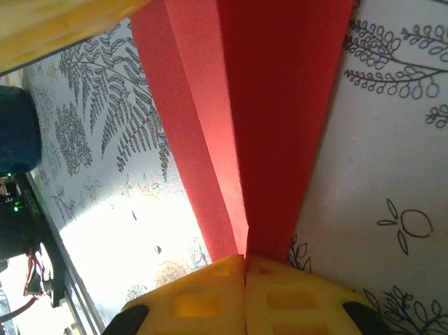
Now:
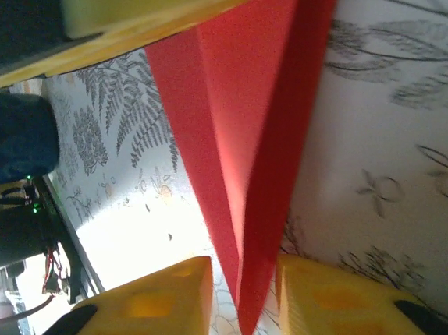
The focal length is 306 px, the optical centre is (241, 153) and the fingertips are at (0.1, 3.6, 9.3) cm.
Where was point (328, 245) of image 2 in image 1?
[339, 278]
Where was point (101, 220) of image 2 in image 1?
[86, 223]
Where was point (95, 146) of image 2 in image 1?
[79, 145]
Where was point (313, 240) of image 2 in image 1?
[320, 269]
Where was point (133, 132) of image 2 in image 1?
[119, 134]
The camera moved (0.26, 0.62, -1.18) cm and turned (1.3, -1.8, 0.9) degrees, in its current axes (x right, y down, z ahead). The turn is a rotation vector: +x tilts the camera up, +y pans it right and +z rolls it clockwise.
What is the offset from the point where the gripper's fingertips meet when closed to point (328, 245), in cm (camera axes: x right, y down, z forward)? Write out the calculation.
Same point in image 1: (339, 278)
Lens distortion: small
With the camera's turn undone = (339, 278) rotated by (-1.3, 1.8, -0.9) degrees = (353, 286)
Disparity in y = 286 - 245 = 41 px
Pixels from centre = 286 - 153 = 133 px
Depth = (focal length × move down - pixels from centre × move ahead) / disparity = (306 × 0.62 - 133 × (-1.18)) / 41 = (189.72 - (-156.94)) / 41 = 346.66 / 41 = 8.5 cm
Right of the camera = (x - centre x) × depth / focal length = (328 - 241) × 8.5 / 306 = 2.4 cm
Down from the camera = (y - centre y) × depth / focal length = (245 - 153) × 8.5 / 306 = 2.6 cm
Offset = (right, down, depth) - fingertips = (2.4, 2.6, 8.5) - (0.1, 3.6, 9.3) = (2.3, -1.0, -0.8) cm
Is that point where the fingertips would close? maybe
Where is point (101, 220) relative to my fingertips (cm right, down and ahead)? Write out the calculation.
Same point in image 1: (86, 223)
Lens distortion: small
With the camera's turn undone = (86, 223) rotated by (-1.3, 1.8, -0.9) degrees = (98, 232)
Disparity in y = 232 - 220 = 12 px
Pixels from centre = 232 - 153 = 79 px
Depth = (focal length × move down - pixels from centre × move ahead) / disparity = (306 × 0.62 - 79 × (-1.18)) / 12 = (189.72 - (-93.22)) / 12 = 282.94 / 12 = 23.6 cm
Right of the camera = (x - centre x) × depth / focal length = (101 - 241) × 23.6 / 306 = -10.8 cm
Down from the camera = (y - centre y) × depth / focal length = (220 - 153) × 23.6 / 306 = 5.2 cm
Offset = (right, down, depth) - fingertips = (-10.8, 5.2, 23.6) - (0.1, 3.6, 9.3) = (-10.9, 1.6, 14.3) cm
Is that point where the fingertips would close? no
